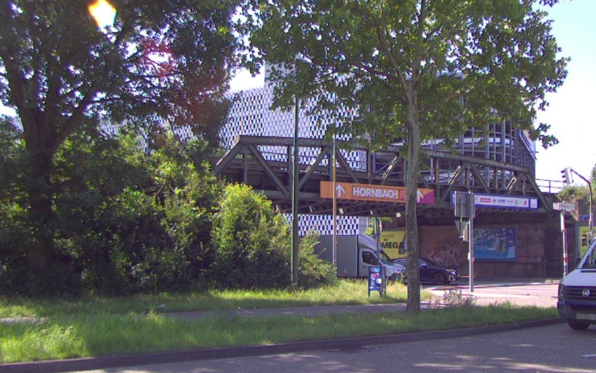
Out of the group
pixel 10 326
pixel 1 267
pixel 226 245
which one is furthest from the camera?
pixel 226 245

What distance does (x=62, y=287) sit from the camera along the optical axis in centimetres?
1889

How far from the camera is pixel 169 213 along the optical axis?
2330 cm

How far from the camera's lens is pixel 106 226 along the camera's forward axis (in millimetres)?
21953

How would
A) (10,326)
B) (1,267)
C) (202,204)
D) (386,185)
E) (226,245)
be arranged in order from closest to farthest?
(10,326) < (1,267) < (226,245) < (202,204) < (386,185)

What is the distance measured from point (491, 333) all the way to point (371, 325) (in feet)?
8.41

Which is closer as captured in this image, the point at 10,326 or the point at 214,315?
the point at 10,326

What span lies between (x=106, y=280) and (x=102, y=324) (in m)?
9.70

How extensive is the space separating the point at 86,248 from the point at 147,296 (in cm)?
422

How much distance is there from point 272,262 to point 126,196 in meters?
6.61

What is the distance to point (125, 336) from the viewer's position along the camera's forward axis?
8.92 metres

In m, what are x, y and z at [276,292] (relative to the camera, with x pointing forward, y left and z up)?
(19.45, 0.77, -3.69)

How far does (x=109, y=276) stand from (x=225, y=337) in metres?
11.5

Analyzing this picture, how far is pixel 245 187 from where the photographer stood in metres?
32.3

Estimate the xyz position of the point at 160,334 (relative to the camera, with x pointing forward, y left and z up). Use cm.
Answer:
(966, 245, -255)

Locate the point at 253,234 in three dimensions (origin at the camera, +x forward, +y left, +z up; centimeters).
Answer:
(2273, 183, -193)

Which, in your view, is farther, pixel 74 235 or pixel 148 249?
pixel 74 235

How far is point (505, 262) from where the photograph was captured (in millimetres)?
44128

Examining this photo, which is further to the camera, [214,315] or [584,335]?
[214,315]

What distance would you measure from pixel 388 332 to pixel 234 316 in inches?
158

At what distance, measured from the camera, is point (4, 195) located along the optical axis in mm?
17967

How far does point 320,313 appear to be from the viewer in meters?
13.8

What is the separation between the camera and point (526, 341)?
31.9 ft
